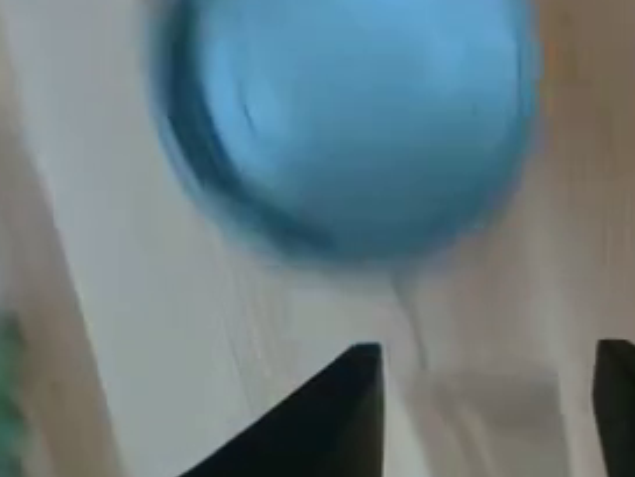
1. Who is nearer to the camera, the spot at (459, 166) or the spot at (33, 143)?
The spot at (459, 166).
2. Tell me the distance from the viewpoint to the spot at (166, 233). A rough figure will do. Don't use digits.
Twenty-one centimetres.
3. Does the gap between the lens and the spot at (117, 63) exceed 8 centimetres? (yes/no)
Yes.
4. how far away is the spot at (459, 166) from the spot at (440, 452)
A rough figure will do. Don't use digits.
Ten centimetres.
